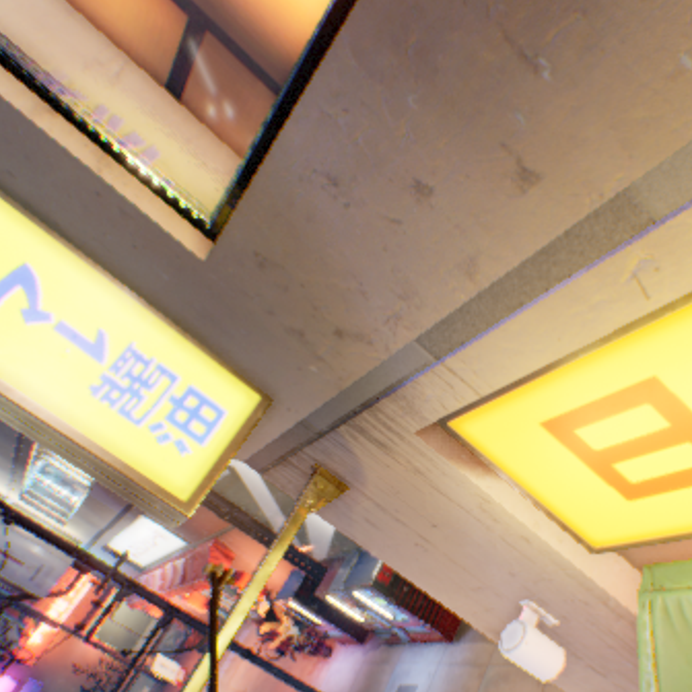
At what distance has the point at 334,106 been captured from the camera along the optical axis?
2.45 metres

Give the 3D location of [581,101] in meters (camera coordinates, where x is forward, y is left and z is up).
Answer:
(1.99, -0.69, 0.69)

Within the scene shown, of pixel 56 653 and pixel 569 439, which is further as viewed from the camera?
pixel 56 653

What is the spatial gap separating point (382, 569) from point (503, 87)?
10403 millimetres

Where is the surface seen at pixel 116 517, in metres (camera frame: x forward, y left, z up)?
(19.24, 6.42, -5.03)

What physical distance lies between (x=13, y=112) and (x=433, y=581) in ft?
13.0

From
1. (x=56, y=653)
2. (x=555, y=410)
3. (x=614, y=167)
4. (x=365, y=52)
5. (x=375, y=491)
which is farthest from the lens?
(x=56, y=653)

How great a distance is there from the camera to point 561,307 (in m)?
2.51

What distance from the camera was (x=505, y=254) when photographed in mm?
2488

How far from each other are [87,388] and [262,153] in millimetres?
1604

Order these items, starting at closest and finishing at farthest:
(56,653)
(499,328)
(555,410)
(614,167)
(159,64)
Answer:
1. (614,167)
2. (499,328)
3. (555,410)
4. (159,64)
5. (56,653)

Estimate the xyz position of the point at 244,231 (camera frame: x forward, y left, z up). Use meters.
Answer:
(3.16, 0.42, 0.47)

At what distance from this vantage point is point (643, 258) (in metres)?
2.20

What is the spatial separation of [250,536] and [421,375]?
12.8 m

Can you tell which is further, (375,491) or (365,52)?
(375,491)

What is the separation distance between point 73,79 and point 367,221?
1701 mm

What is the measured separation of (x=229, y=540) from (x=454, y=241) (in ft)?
48.3

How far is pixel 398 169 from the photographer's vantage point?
2.49 m

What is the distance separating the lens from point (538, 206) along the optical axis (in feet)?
7.49

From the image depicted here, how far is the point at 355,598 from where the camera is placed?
1203cm

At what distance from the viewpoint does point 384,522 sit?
4655 mm

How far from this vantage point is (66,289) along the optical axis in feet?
12.6

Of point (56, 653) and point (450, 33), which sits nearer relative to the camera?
point (450, 33)
